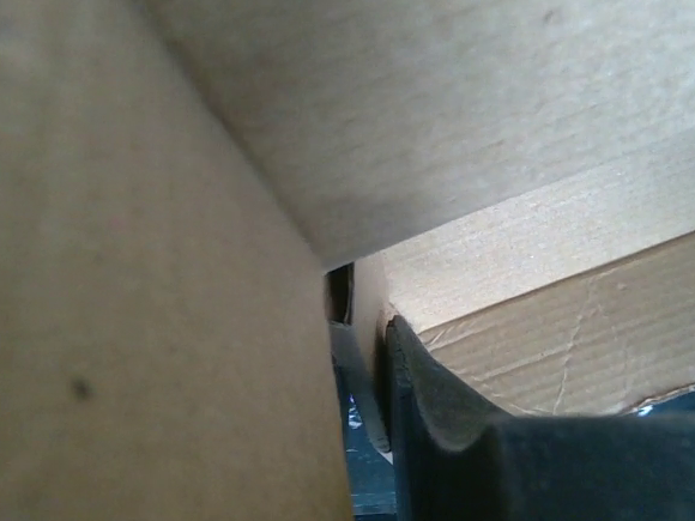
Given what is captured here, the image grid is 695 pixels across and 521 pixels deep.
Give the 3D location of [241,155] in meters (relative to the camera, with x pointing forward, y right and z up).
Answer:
(0.093, -0.019, 0.019)

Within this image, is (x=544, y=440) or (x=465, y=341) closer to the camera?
(x=544, y=440)

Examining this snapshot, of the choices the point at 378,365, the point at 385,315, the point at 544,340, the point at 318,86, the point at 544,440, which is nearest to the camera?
the point at 544,440

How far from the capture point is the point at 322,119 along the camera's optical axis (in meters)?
0.089

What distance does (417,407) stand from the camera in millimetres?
80

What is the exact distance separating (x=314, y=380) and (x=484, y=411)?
3.0 cm

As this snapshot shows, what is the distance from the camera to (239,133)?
9.1 cm

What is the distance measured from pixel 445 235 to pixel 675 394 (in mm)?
99

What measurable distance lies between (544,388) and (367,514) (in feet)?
0.409

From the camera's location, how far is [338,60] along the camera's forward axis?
8.3 centimetres

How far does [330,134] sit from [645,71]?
0.186ft

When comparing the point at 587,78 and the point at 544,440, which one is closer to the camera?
the point at 544,440

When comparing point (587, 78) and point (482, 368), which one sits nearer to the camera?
point (587, 78)

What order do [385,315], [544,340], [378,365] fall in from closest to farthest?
[378,365]
[385,315]
[544,340]

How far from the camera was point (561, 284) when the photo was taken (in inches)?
6.95

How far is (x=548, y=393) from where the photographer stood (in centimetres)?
17.8

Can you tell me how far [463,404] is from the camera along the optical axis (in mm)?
82

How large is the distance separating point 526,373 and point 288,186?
12.3 cm

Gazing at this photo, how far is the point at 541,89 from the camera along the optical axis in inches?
3.52

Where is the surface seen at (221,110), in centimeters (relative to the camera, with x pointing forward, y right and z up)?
(8.7, -2.1, 2.5)

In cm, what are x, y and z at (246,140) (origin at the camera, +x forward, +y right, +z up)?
(9.2, -1.8, 2.1)

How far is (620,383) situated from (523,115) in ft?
0.403

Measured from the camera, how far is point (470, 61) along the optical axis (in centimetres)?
8.5
